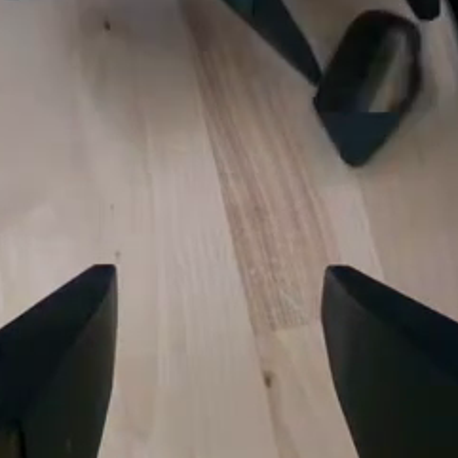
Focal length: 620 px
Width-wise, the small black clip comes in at 3 cm.
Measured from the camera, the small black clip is 21 cm away.
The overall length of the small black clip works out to 5 cm.
